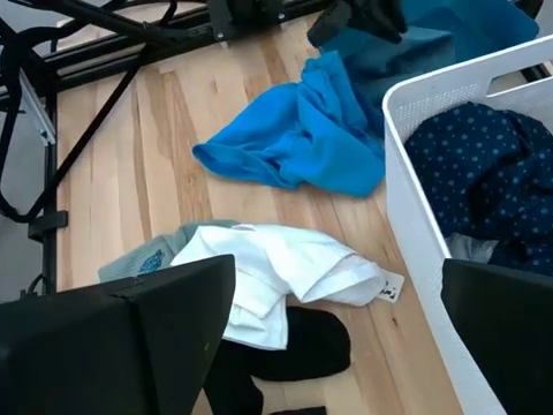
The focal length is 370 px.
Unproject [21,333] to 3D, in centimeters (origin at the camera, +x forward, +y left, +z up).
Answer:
(4.5, 3.0, -1.5)

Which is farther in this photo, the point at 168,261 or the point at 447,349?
the point at 168,261

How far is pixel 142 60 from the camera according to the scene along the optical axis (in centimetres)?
68.0

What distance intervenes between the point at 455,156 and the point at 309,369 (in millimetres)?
276

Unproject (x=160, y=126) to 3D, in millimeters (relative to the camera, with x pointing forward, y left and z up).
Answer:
(619, 186, 131)

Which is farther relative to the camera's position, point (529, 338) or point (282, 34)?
point (282, 34)

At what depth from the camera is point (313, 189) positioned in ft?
1.707

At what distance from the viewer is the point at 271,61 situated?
636 millimetres

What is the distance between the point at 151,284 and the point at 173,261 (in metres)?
0.408

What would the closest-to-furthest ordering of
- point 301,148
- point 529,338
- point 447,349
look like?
1. point 529,338
2. point 447,349
3. point 301,148

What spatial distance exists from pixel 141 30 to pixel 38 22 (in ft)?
0.520

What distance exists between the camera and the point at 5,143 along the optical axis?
58.0 cm

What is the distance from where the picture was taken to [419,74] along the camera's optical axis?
0.545 m

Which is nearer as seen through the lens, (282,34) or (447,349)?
(447,349)

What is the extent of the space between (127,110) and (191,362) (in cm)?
64.0

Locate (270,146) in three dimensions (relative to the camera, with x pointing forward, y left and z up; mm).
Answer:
(533, 8, 86)

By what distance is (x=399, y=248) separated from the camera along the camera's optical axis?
463 millimetres

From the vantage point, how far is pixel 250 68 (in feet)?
2.093

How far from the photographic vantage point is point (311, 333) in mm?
428

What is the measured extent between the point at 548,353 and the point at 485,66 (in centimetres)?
29.8

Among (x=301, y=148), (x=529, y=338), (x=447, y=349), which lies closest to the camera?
(x=529, y=338)

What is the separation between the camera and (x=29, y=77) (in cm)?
64.7

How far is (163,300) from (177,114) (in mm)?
592
